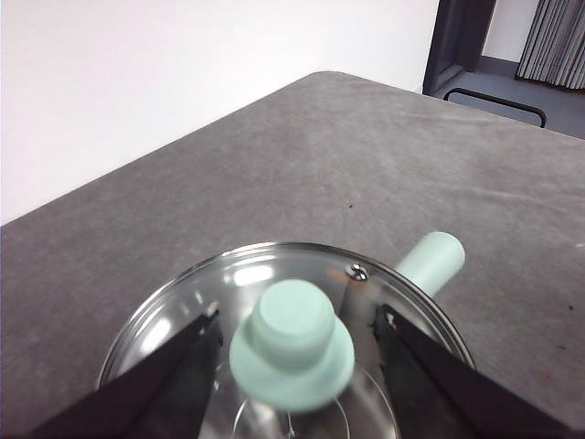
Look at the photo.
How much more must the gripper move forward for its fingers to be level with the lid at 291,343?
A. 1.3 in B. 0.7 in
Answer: B
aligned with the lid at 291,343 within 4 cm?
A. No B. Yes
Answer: B
